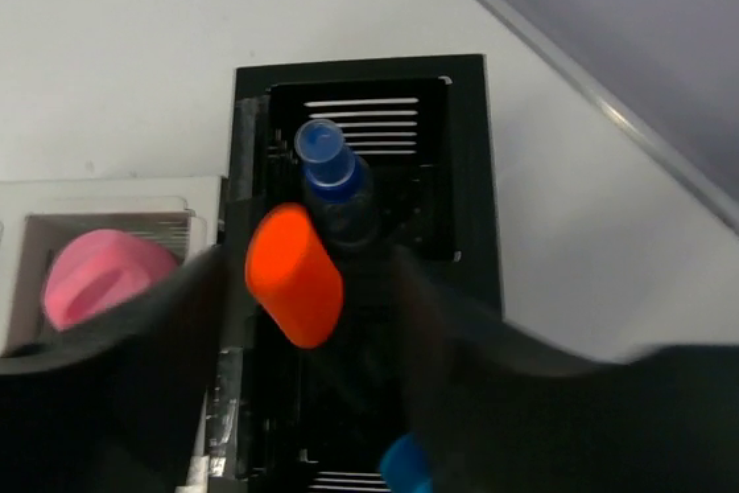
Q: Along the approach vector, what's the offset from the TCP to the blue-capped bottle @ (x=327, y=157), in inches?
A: approx. 1.9 in
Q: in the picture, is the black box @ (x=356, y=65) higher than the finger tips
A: yes
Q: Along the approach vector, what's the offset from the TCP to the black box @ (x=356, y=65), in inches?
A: approx. 4.0 in
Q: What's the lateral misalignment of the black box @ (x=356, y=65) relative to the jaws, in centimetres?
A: right: 1.7 cm
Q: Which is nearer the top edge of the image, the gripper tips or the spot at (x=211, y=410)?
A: the gripper tips
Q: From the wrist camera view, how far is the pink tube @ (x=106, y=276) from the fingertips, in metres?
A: approx. 0.079 m
